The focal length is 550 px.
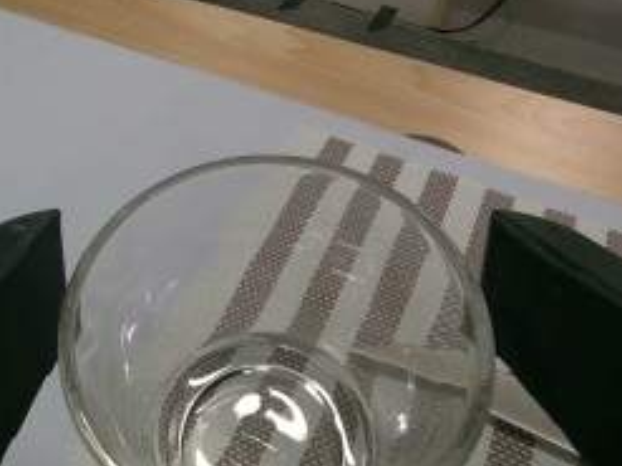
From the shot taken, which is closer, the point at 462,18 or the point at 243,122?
the point at 243,122

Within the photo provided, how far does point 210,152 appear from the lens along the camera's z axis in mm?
233

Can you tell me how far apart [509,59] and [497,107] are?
123.8cm

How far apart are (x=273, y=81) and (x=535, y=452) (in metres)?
0.211

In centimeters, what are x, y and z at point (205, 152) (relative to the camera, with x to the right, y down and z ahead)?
(-4.6, -3.5, 23.3)

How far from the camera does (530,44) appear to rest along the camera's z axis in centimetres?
146.2

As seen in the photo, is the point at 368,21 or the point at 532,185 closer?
the point at 532,185

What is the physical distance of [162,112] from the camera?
24.6 centimetres

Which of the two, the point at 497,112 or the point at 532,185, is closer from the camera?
the point at 532,185

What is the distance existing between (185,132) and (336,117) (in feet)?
0.227

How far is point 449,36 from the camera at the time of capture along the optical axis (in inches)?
57.26

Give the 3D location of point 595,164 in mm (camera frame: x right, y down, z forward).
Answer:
(131, -32, 277)

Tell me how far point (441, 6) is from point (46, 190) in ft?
4.651

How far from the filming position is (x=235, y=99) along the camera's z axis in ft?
0.839

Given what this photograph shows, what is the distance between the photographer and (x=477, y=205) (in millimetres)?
226

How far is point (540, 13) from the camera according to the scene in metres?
1.553

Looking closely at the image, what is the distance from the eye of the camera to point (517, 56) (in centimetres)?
142.8

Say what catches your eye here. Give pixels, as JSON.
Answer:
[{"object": "clear round drinking glass", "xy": [275, 341]}]
